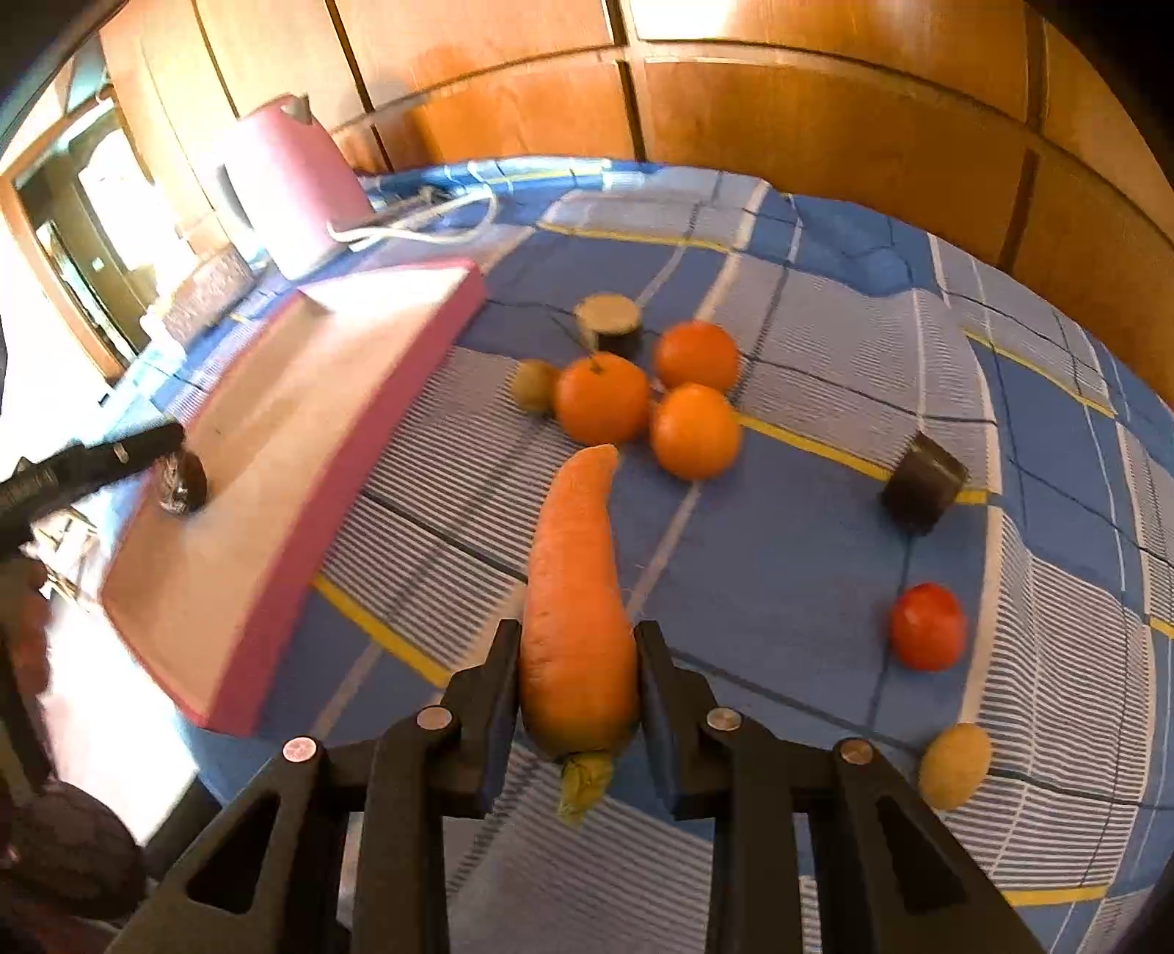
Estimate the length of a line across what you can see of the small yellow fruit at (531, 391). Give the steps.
Physical span ≈ 2.5 cm
Opposite edges: (527, 412), (538, 360)
Apparent span = √((538 − 527)² + (412 − 360)²) = 53 px
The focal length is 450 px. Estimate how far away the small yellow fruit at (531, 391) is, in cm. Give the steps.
Distance = focal length × physical span / apparent span = 450 × 2.5 / 53 = 21.2 cm
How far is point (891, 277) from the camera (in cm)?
21.8
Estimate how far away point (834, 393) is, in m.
0.19
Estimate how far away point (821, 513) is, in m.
0.16
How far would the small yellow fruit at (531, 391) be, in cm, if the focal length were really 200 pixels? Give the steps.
Distance = focal length × physical span / apparent span = 200 × 2.5 / 53 = 9.4 cm
